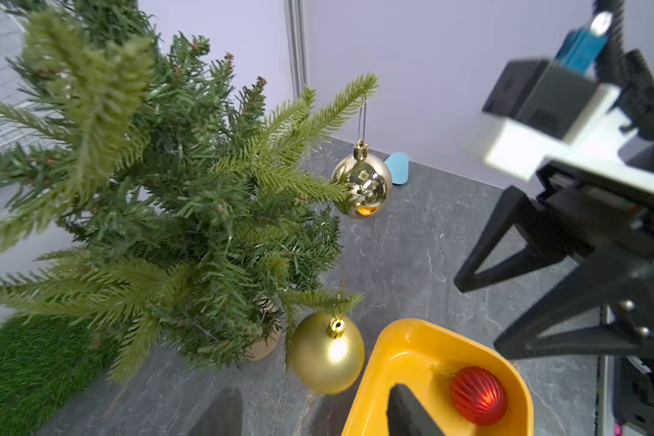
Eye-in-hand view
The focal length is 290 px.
If the gripper's lateral error is its position minus the red ornament at <478, 391>'s, with leftward positive in the camera view, is that error negative or positive? -> positive
If this photo were printed on thin paper and viewed from the front, which side would the red ornament at <478, 391> be on, left or right? -> right
